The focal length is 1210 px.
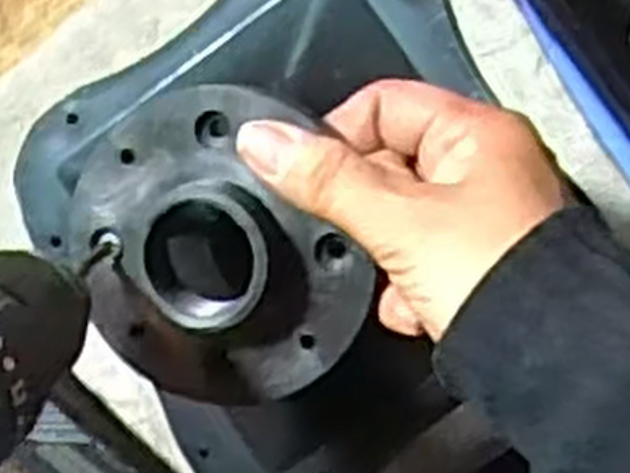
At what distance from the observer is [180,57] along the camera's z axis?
0.470 m

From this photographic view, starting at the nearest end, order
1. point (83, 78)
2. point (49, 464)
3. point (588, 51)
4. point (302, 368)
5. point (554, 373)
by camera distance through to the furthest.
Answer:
point (554, 373) < point (302, 368) < point (49, 464) < point (83, 78) < point (588, 51)

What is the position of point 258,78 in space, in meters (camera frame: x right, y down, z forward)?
(-0.021, -0.060, 0.457)

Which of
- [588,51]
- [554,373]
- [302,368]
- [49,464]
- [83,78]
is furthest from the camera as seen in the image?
[588,51]

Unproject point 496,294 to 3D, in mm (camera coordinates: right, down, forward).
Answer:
(48, 15, 317)

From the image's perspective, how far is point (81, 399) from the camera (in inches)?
19.38

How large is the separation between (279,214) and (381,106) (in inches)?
1.80

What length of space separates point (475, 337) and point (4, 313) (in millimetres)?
119

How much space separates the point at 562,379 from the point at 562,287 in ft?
0.078

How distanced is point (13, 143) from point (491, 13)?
19.7 centimetres

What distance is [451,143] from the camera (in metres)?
0.356

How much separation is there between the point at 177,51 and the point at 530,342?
218mm

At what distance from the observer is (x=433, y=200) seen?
333 mm

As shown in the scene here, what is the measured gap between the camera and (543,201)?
1.091 ft

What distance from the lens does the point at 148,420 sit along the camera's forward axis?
1.623 ft

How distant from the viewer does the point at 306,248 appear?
14.41 inches

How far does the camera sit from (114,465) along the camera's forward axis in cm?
45.4

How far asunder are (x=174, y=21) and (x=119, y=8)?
0.024 m

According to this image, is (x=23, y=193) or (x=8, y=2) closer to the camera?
(x=23, y=193)

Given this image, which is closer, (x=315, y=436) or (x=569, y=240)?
(x=569, y=240)

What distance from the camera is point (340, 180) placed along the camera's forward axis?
1.122 ft

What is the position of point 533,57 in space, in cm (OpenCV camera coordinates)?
(8.3, -6.8, 45.4)
